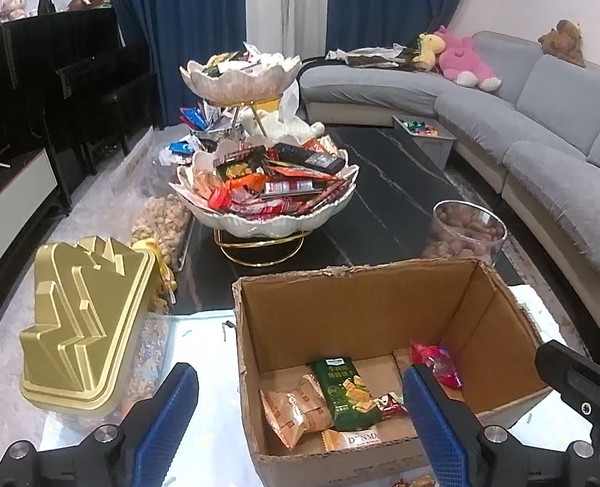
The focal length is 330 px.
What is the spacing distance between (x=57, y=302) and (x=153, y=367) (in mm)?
136

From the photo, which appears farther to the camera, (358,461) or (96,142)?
(96,142)

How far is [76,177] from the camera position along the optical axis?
1.604 m

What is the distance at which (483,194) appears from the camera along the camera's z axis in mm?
1461

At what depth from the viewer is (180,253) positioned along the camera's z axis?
20.53 inches

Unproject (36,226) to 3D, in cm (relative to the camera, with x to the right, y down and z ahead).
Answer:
(-122.2, -12.0, 119.3)

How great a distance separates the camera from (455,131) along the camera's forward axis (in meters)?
1.510

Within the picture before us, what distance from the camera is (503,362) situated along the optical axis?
25.2 cm

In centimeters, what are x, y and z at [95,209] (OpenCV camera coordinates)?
(-101.4, -19.4, 143.4)

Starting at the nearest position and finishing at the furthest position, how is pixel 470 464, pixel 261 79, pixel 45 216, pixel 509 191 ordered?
pixel 470 464
pixel 261 79
pixel 509 191
pixel 45 216

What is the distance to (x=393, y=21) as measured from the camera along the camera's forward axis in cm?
207.3

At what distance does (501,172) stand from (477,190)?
1.087ft

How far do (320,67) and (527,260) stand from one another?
59.70 inches

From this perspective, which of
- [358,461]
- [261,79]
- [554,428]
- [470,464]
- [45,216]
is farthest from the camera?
[45,216]

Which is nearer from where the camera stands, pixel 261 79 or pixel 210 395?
pixel 210 395

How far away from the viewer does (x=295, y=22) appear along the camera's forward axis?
6.789 ft

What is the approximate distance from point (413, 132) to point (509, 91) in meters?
0.863

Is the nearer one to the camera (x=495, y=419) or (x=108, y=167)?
(x=495, y=419)

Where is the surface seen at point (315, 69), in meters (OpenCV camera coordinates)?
(0.093, -1.038, 1.787)

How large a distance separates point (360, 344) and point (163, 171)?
42.3 centimetres

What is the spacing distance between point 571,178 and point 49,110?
2.098 m

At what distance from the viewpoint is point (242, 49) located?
6.788 ft

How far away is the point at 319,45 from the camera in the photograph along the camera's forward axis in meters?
2.203
